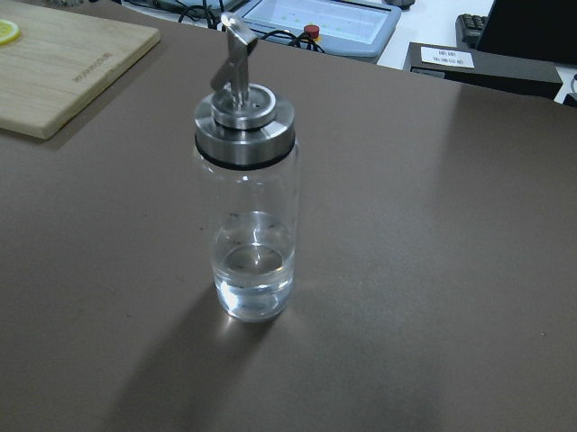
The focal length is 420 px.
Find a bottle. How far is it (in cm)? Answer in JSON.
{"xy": [247, 148], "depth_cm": 20.0}
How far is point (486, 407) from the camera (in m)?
0.278
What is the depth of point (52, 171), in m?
0.408
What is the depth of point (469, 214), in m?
0.392
